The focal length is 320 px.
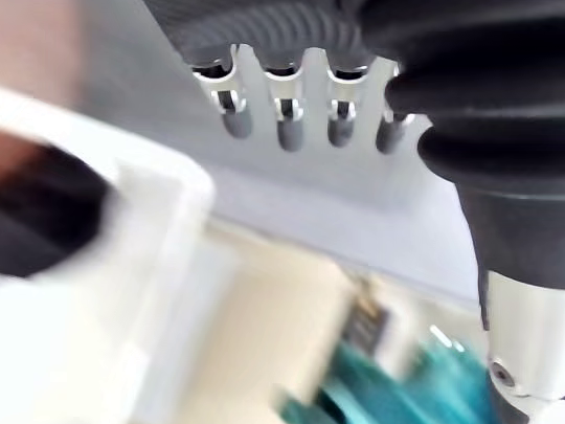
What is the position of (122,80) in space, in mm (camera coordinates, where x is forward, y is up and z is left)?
(331, 128, 155)

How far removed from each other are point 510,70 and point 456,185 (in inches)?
1.18

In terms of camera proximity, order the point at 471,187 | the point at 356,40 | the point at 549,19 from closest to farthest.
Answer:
the point at 549,19 → the point at 471,187 → the point at 356,40

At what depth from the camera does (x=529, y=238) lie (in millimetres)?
59

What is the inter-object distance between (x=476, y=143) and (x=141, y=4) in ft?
0.853

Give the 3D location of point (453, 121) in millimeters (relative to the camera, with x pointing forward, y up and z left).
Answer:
(61, 18, -34)

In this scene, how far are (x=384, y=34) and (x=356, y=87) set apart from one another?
8.3cm

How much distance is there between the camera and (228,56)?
0.391 ft

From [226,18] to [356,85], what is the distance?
73mm

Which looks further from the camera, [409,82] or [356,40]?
[356,40]

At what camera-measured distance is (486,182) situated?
0.058m

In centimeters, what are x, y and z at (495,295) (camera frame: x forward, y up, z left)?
(7.6, -2.1, -5.4)

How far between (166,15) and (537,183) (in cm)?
9.9

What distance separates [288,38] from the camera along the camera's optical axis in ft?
0.314

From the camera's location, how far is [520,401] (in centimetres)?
8.3

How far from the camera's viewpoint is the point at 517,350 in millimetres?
74

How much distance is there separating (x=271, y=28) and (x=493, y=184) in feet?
0.236

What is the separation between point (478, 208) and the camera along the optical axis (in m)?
0.067

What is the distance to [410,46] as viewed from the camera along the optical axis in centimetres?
6.1

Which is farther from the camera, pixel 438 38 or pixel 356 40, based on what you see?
pixel 356 40

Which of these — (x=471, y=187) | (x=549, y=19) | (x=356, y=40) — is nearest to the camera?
(x=549, y=19)

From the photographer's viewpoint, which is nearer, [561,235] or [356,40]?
[561,235]

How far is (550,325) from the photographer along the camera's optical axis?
0.064m
